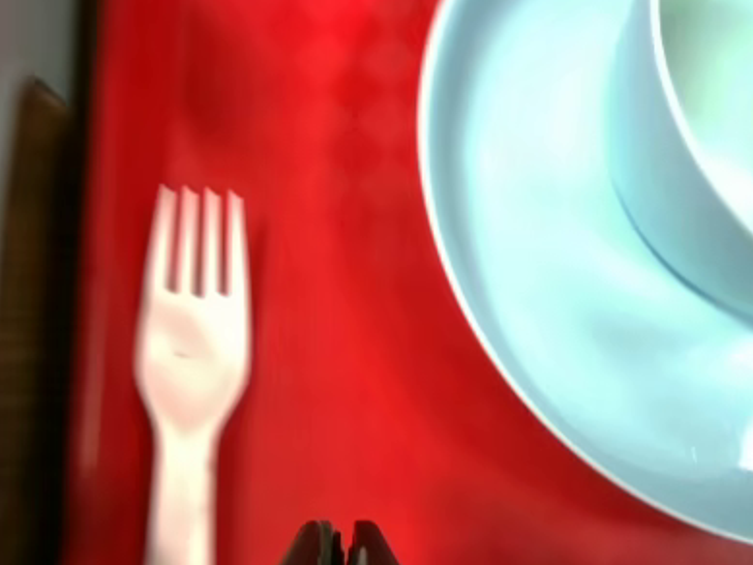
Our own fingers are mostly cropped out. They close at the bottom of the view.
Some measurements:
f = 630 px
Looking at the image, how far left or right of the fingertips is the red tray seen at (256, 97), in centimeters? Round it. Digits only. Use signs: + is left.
2
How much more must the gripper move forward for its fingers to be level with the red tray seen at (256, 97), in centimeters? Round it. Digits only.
11
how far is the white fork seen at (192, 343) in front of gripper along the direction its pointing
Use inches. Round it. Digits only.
3
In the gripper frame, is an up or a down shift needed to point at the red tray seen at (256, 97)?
up
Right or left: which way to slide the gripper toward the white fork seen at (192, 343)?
left
